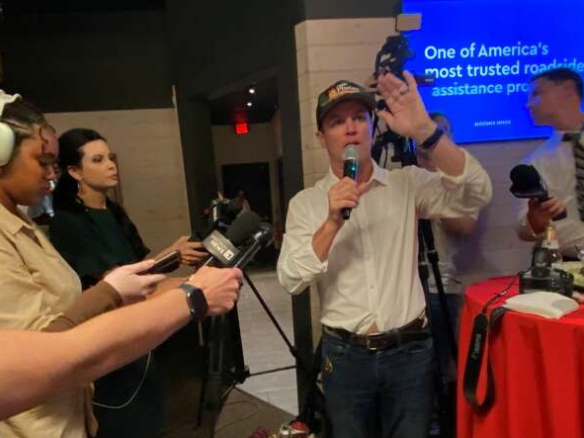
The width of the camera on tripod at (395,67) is 0.19 m.
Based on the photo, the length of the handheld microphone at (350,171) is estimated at 0.20 m.
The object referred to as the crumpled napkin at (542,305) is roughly 0.17 m long.
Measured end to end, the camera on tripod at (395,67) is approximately 0.40 m.
